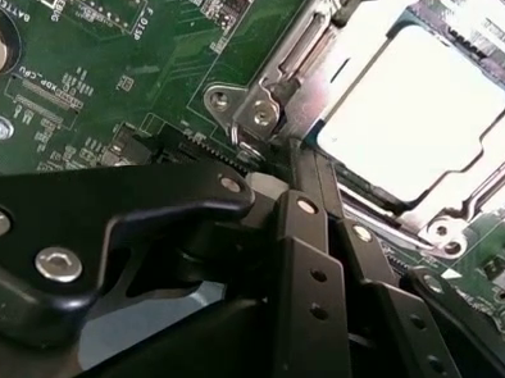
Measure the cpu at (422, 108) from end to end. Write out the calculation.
Physical span ≈ 4.3 cm
Edges: (368, 181), (463, 55)
Span in the image = √((463 − 368)² + (181 − 55)²) = 158 px
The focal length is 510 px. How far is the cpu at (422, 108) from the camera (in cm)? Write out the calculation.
Depth = focal length × physical span ÷ span in the image = 510 × 4.3 ÷ 158 = 13.9 cm
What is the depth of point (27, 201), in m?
0.080
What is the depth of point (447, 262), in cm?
17.9
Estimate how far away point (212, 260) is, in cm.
10.9
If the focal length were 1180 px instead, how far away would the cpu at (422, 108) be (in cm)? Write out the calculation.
Depth = focal length × physical span ÷ span in the image = 1180 × 4.3 ÷ 158 = 32.1 cm
